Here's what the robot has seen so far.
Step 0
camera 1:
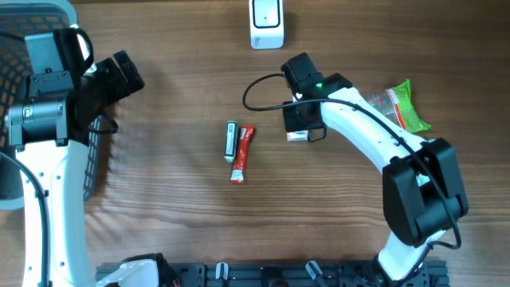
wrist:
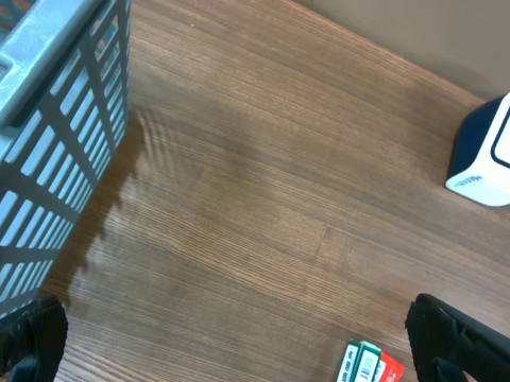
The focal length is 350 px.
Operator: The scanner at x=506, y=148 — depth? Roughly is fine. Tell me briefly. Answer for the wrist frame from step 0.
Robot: Roughly 42 cm.
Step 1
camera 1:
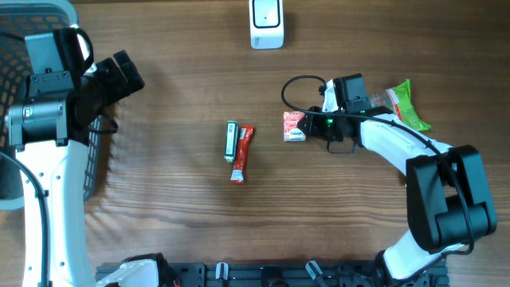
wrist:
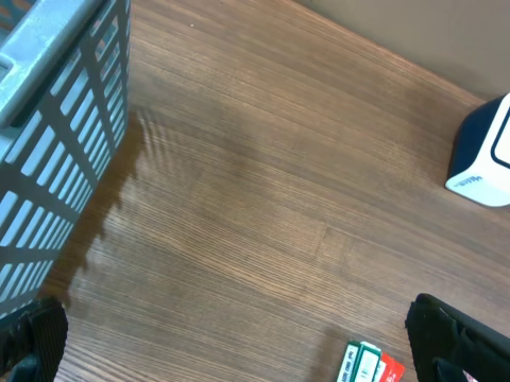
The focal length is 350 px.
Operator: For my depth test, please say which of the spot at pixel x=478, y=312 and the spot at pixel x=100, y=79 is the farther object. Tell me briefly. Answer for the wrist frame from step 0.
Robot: That's the spot at pixel x=478, y=312.
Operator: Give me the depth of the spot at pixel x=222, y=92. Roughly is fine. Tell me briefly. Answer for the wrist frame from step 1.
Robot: Roughly 43 cm.
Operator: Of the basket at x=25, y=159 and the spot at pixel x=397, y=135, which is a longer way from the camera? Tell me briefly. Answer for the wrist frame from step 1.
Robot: It would be the spot at pixel x=397, y=135.
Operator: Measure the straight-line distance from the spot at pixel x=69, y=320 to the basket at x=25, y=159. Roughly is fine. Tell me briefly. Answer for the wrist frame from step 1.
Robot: Roughly 25 cm.
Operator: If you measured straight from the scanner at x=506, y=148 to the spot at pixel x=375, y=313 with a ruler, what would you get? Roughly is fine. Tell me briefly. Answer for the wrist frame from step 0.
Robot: 25 cm or so.
